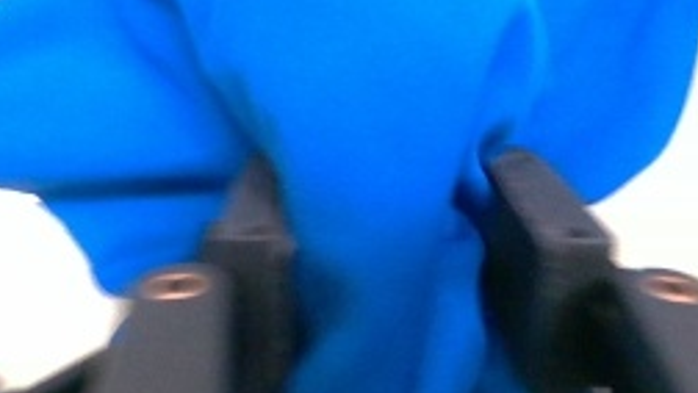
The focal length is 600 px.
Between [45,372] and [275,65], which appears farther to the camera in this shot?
[45,372]

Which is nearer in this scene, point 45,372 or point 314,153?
point 314,153

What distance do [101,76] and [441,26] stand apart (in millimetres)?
50

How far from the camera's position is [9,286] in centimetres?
10.7

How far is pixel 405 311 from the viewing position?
78 mm

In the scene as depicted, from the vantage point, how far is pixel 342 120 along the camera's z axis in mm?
79

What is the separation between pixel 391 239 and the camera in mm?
78

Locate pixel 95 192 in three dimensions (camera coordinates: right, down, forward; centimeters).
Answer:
(-3.9, -0.1, 9.0)

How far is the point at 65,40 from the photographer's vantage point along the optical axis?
0.087m

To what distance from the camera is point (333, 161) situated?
78mm

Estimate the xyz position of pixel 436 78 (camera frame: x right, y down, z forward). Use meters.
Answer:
(0.012, -0.016, 0.079)

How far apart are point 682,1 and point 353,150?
2.25 inches

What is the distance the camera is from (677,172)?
0.387 feet

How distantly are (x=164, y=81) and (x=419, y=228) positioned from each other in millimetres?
44

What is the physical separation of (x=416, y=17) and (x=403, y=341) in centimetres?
4.3

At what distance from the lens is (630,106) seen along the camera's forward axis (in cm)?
9.4

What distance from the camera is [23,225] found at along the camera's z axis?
0.108 m

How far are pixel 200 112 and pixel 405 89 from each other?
0.031 m

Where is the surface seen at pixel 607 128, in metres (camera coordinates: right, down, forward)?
(0.041, -0.011, 0.094)

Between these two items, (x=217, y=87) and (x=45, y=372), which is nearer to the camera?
(x=217, y=87)

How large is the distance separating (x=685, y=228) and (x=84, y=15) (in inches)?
4.48
